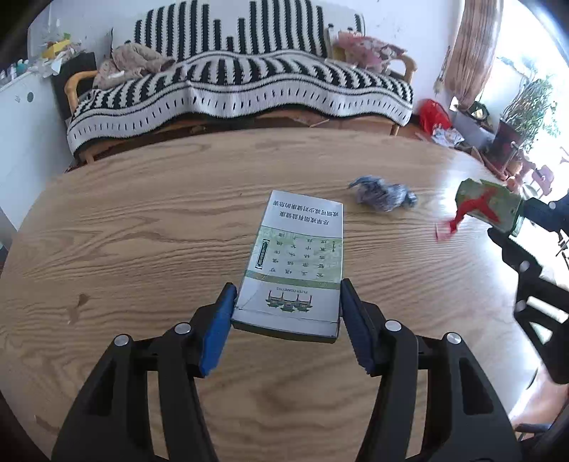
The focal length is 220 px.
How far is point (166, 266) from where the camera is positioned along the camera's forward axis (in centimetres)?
18.2

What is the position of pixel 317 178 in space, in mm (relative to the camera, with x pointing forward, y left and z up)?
(276, -42, 68)

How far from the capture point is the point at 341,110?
810mm

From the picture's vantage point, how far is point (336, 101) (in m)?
0.773

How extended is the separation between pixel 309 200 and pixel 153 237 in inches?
6.46

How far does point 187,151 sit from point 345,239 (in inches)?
10.42

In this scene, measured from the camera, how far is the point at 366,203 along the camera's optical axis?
0.828 feet

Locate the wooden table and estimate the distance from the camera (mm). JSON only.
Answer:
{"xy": [142, 231], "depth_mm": 204}

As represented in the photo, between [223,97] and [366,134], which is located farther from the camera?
[223,97]

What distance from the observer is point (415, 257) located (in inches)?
8.26

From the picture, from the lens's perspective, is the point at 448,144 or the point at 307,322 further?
the point at 448,144

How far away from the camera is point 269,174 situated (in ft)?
0.895

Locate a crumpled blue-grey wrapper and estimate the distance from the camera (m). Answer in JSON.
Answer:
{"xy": [382, 192], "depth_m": 0.224}

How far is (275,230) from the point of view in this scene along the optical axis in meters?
0.140

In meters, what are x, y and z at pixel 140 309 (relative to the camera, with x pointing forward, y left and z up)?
(0.153, 0.127, -0.069)

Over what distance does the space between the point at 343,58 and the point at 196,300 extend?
4.540ft

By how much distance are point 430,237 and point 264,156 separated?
0.251 metres

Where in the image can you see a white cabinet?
(18, 124)

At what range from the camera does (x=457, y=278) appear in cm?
19.4
